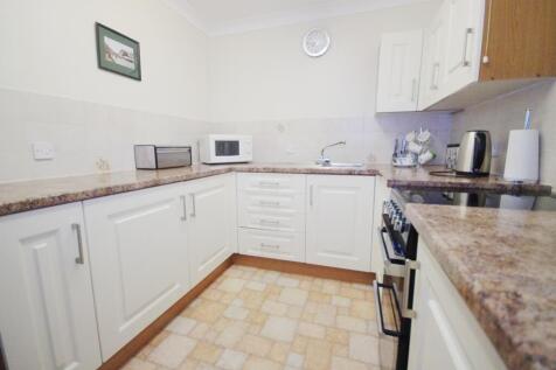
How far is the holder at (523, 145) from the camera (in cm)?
107.7
